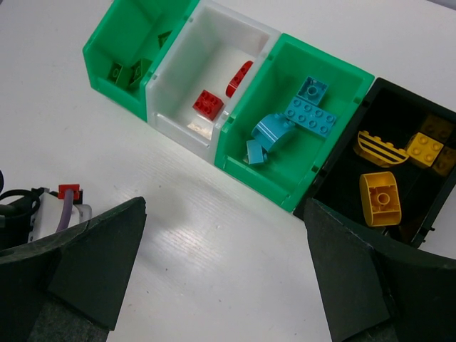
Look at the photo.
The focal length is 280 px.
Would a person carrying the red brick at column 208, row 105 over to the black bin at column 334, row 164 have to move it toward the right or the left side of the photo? Right.
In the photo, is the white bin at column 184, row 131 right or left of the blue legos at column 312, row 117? Left.
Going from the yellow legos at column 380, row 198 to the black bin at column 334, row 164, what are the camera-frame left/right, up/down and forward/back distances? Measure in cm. 6.5 centimetres to the left, 4.0 centimetres up, 2.8 centimetres back.
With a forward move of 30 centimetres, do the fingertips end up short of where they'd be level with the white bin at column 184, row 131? No.
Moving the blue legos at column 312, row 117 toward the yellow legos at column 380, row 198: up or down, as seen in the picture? Down.
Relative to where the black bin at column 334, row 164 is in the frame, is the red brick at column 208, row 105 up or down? Up.
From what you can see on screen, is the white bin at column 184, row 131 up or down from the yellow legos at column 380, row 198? Up.
